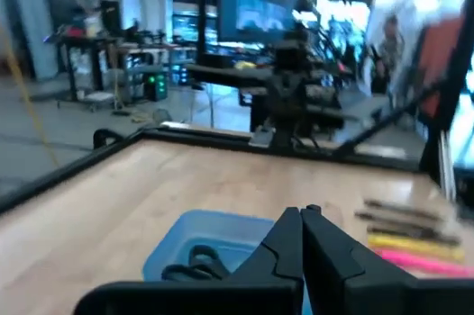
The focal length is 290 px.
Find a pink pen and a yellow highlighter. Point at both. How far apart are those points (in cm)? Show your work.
Pink pen: at (405, 260), depth ≈ 39.6 cm
Yellow highlighter: at (430, 248), depth ≈ 42.9 cm
Offset across the image ≈ 5.2 cm
Depth offset = 42.9 − 39.6 = 3.3 cm
Total distance = √(offset across the image² + depth offset²) = √(5.2² + 3.3²) = 6.2 cm
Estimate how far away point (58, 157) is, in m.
2.56
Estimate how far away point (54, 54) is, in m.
4.35
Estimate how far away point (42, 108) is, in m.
3.94
